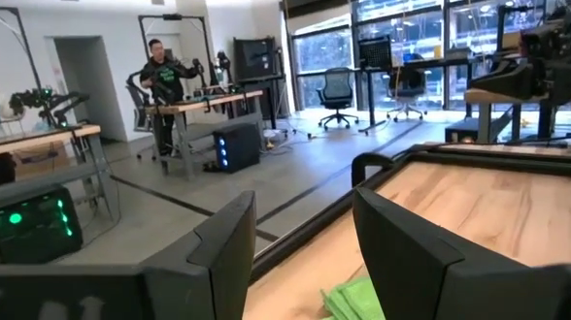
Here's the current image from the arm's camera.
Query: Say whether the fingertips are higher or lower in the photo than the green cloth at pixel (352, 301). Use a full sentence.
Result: The fingertips are higher in the photo.
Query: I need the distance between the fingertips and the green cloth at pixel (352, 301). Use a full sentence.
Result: The distance from the fingertips to the green cloth at pixel (352, 301) is 0.264 metres.
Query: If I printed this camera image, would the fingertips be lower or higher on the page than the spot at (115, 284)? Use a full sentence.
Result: In the camera image, the fingertips appear higher than the spot at (115, 284).
